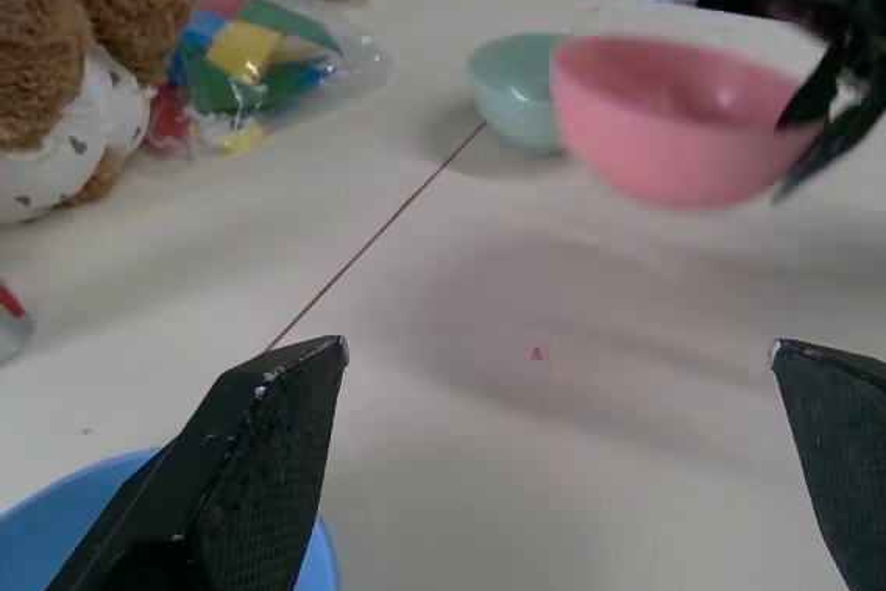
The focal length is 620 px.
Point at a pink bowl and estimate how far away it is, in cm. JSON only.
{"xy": [698, 92], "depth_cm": 35.1}
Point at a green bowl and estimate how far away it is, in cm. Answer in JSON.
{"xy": [507, 108], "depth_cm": 40.3}
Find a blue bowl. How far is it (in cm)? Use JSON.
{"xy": [42, 529], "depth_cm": 18.8}
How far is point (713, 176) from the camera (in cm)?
27.1
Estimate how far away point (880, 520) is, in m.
0.072
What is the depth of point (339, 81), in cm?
47.8
